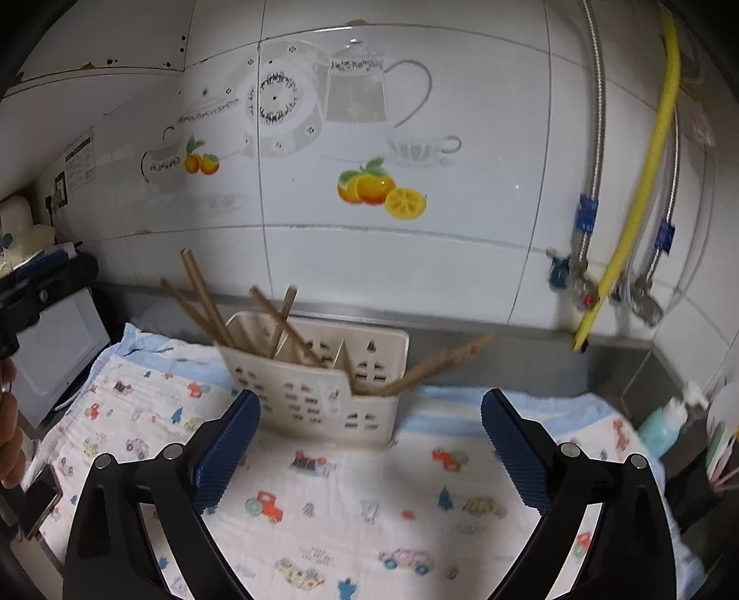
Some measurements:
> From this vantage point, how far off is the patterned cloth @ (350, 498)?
266 millimeters.
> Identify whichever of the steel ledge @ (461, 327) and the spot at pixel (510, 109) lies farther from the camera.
The steel ledge @ (461, 327).
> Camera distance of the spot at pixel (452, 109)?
229 millimeters.
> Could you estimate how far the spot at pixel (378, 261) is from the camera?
341 millimeters.
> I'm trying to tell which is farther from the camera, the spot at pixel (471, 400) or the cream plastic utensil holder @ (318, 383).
The spot at pixel (471, 400).
